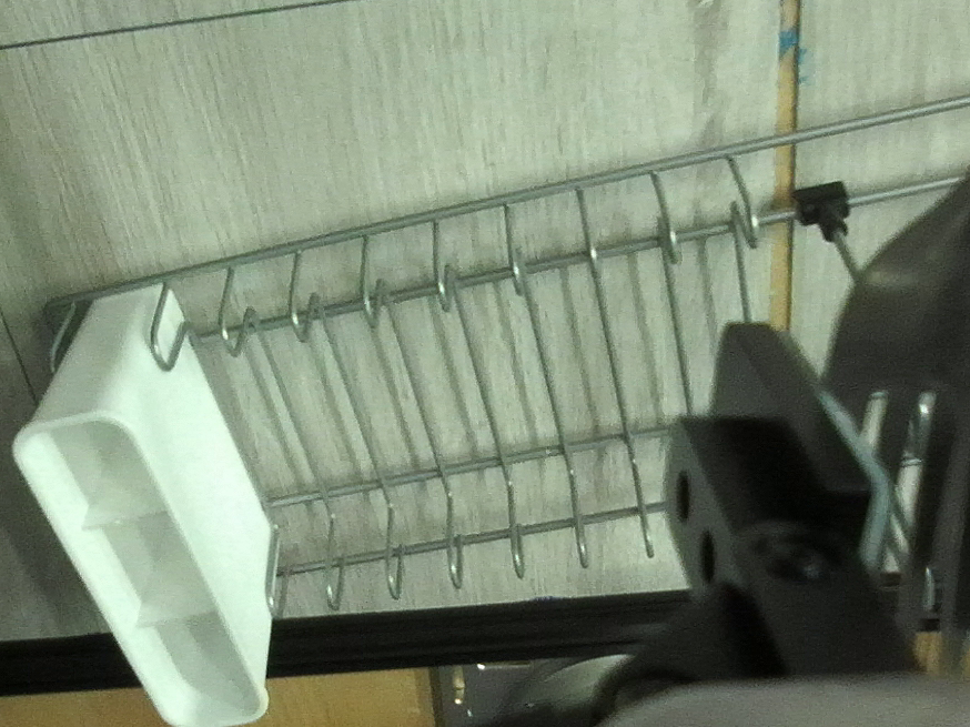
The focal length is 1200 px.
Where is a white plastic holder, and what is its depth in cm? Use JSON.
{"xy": [125, 452], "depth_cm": 40.5}
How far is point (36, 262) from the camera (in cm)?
47.7
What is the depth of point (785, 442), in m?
0.132
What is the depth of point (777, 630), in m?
0.106
